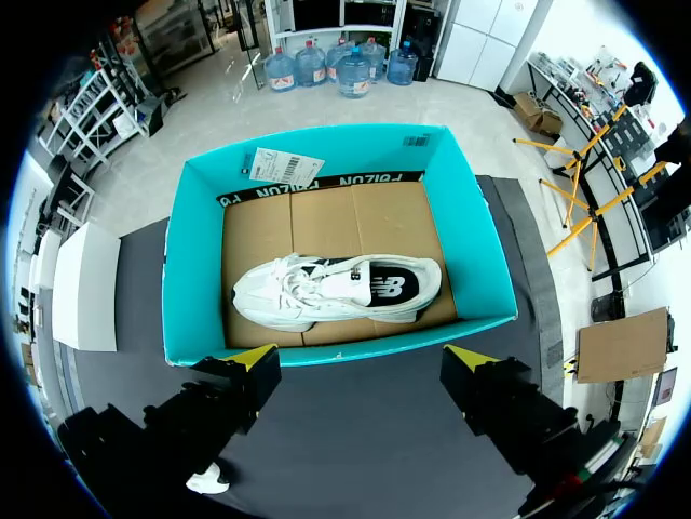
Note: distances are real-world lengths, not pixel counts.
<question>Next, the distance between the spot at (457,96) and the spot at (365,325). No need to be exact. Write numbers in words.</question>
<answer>Two hundred fifty-five centimetres</answer>
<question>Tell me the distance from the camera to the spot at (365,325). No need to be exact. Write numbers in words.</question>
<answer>Thirty-four centimetres</answer>
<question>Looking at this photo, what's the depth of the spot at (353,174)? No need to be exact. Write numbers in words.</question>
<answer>Thirty-seven centimetres</answer>
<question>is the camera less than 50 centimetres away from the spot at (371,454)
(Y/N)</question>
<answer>Y</answer>
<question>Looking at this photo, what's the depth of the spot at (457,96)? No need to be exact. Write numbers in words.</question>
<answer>One hundred seventy-four centimetres</answer>
